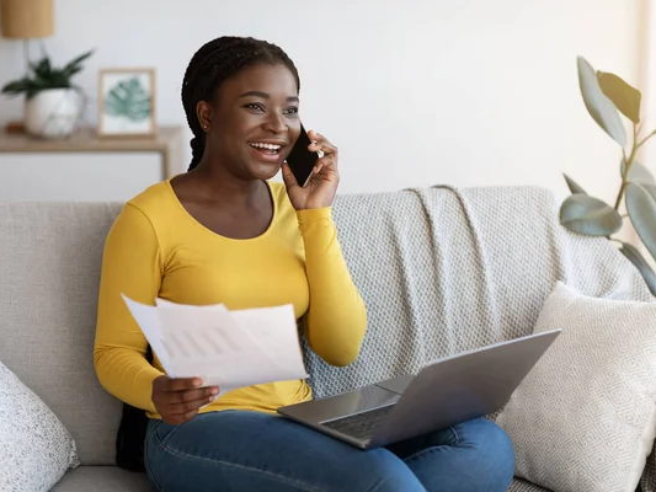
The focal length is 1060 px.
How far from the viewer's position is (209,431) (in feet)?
5.35

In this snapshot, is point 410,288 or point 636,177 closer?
point 410,288

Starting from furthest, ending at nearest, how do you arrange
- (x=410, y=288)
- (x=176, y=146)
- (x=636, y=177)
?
(x=176, y=146) > (x=636, y=177) > (x=410, y=288)

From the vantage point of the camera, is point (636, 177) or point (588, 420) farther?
point (636, 177)

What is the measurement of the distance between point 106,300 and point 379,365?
570 millimetres

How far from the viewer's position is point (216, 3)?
12.3 feet

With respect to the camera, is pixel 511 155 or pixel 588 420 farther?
pixel 511 155

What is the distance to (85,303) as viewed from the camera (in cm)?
195

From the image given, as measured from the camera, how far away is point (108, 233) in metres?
1.91

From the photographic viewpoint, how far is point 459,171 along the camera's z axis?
386 cm

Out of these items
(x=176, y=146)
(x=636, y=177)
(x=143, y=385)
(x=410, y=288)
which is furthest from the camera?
(x=176, y=146)

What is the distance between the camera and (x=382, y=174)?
3.85 metres

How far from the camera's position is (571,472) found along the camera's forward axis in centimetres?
181

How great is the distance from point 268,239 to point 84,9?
7.27 feet

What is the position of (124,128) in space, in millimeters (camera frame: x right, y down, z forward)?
(-691, -400, 3597)

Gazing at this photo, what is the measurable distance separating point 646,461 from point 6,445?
109 centimetres

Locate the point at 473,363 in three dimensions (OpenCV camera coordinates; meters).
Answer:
(0.21, 0.17, 1.54)

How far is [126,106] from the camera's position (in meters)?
3.62

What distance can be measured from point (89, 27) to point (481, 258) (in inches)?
86.1

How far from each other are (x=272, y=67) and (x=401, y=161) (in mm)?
2036

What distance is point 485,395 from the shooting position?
1.67m

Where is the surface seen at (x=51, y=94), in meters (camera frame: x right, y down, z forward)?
(-0.93, -0.51, 3.56)

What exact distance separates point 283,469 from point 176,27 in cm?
253
